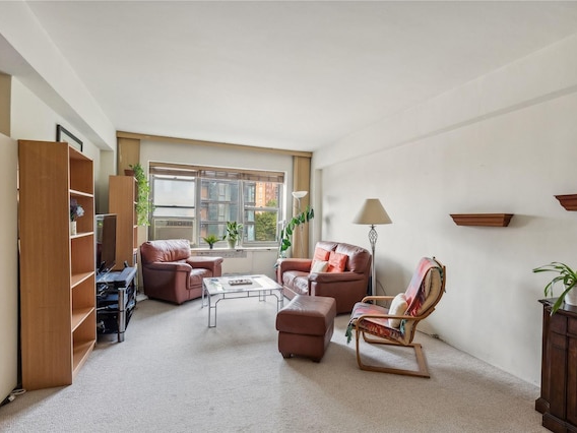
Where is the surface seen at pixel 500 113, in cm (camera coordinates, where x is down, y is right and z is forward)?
(-93, 192, 274)

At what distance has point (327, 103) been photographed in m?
3.62

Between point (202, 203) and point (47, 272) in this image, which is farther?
point (202, 203)

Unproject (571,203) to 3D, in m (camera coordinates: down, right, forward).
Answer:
(-0.09, 2.04, 2.16)

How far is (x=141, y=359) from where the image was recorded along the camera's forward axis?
2879 millimetres

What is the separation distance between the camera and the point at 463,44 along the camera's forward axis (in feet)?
7.60

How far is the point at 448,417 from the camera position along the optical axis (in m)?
2.05

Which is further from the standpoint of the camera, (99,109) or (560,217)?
(99,109)

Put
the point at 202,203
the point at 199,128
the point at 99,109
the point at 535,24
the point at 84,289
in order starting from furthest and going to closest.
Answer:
the point at 202,203, the point at 199,128, the point at 99,109, the point at 84,289, the point at 535,24

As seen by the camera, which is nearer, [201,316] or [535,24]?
[535,24]

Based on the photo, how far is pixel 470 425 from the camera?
1.97 metres

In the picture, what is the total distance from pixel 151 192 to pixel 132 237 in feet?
4.75

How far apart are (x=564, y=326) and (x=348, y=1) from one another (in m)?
2.43

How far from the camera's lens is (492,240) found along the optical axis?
283 centimetres

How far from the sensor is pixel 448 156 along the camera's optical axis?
3333mm

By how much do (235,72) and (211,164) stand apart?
3203 millimetres

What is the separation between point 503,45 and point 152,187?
543cm

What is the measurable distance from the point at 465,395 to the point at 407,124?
287 centimetres

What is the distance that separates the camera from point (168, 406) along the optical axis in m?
2.18

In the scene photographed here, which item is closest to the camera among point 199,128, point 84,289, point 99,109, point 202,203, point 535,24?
point 535,24

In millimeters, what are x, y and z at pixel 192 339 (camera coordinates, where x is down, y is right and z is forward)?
(1307, -1013, 3319)

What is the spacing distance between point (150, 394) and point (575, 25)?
13.0 ft

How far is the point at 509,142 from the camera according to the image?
2.70 meters
